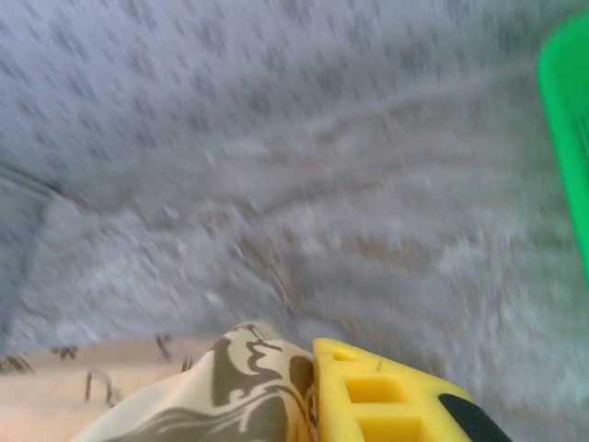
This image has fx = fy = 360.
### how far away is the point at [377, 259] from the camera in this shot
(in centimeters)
42.9

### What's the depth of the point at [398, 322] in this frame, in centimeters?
39.3

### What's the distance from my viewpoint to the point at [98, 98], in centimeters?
54.7

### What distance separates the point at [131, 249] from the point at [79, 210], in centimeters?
18.8

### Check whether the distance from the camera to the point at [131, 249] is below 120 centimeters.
yes

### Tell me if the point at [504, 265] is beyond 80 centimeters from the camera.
no

